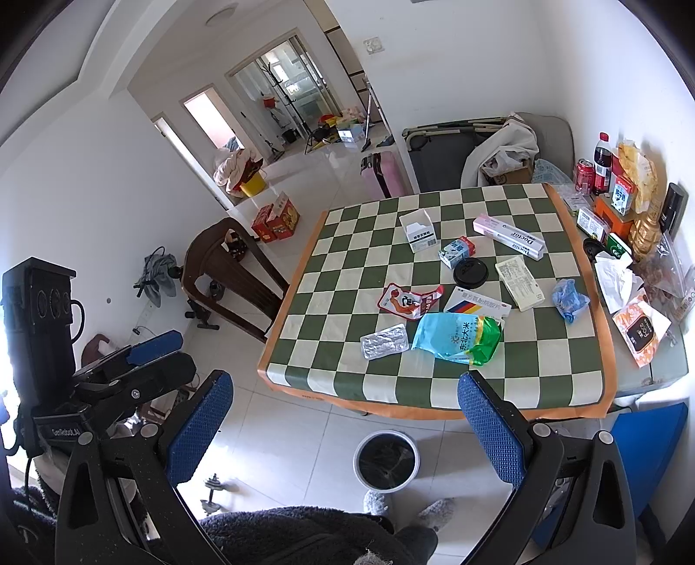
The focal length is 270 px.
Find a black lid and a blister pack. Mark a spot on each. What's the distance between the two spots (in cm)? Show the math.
Black lid: pixel (471, 272), depth: about 59.2 cm
Blister pack: pixel (385, 341), depth: about 60.0 cm
Difference across the image: about 26.3 cm
Depth difference = 60.0 - 59.2 = 0.8 cm
Straight-line distance = sqrt(difference across the image^2 + depth difference^2) = sqrt(26.3^2 + 0.8^2) = 26.3 cm
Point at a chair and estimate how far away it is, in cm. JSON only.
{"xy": [225, 265], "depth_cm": 110.0}
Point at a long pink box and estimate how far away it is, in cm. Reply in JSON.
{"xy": [508, 236], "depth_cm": 57.7}
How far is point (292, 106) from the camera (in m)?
3.446
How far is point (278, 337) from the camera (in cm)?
75.0
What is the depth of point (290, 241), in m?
2.408
